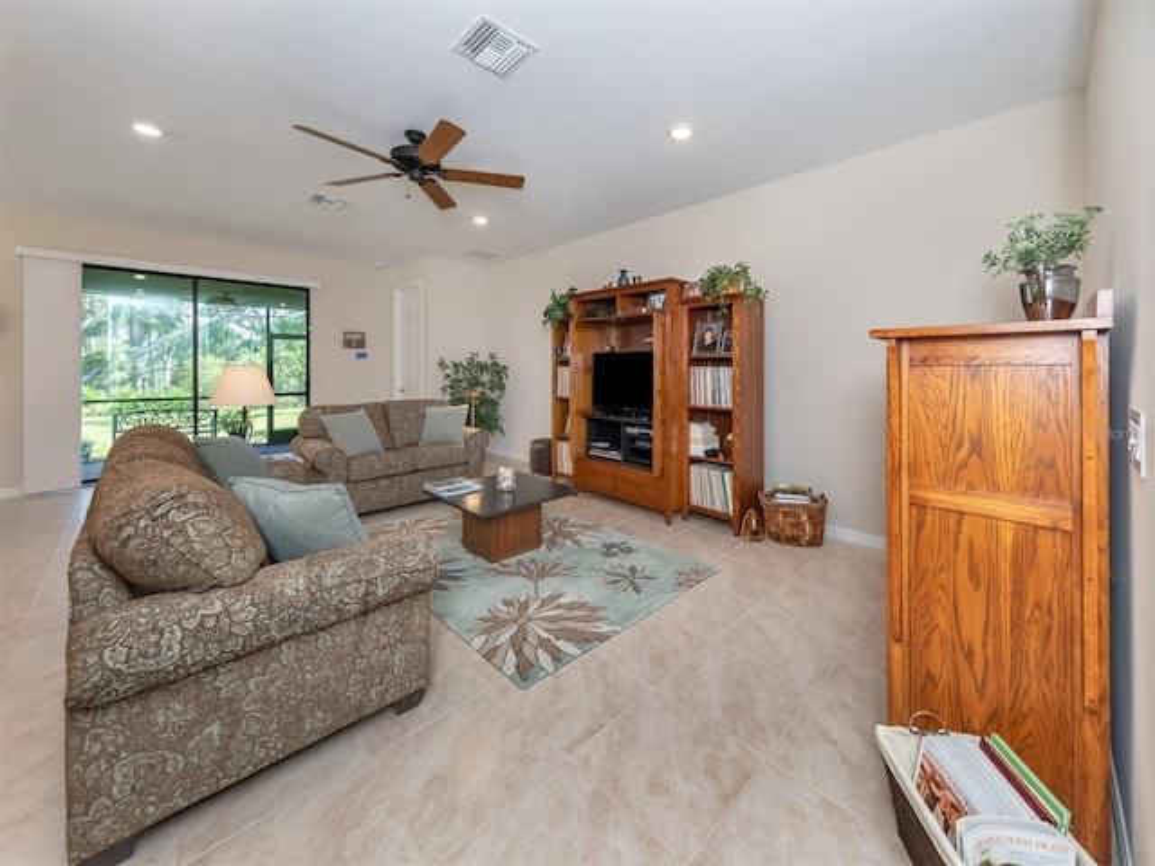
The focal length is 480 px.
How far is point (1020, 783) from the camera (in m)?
1.105
